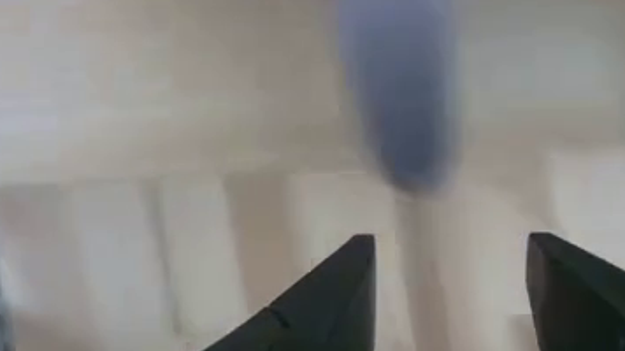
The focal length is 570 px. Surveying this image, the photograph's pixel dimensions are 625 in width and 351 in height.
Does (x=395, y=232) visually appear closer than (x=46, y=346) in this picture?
Yes

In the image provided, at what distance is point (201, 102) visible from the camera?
16.7cm

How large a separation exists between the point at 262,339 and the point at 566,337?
0.05 metres

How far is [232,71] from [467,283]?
20.0 centimetres

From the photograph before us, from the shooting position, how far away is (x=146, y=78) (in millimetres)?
169

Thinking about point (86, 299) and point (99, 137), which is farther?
point (86, 299)

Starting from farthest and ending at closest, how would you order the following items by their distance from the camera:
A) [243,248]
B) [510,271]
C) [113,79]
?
1. [243,248]
2. [510,271]
3. [113,79]

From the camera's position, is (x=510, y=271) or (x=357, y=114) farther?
(x=510, y=271)

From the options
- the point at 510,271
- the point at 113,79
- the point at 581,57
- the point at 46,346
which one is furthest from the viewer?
the point at 46,346

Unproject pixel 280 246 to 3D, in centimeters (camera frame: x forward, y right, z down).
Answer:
(32.6, -1.7, 4.0)

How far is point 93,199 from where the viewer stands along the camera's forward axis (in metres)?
0.34

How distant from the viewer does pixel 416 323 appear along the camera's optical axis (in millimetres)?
316

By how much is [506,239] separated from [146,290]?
20.6 centimetres

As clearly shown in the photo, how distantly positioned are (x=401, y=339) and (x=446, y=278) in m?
0.04

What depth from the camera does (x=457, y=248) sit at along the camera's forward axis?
0.31 m

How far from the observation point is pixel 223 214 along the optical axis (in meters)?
0.33

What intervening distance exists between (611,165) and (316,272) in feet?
0.83

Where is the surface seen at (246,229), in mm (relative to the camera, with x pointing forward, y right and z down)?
(329, -35, 30)

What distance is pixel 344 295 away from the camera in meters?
0.08

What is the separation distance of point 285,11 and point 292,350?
0.378 ft

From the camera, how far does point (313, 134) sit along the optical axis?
0.16 m

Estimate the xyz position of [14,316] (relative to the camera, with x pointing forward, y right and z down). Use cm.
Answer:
(36.4, -17.2, 8.2)

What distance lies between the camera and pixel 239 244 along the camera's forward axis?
331mm
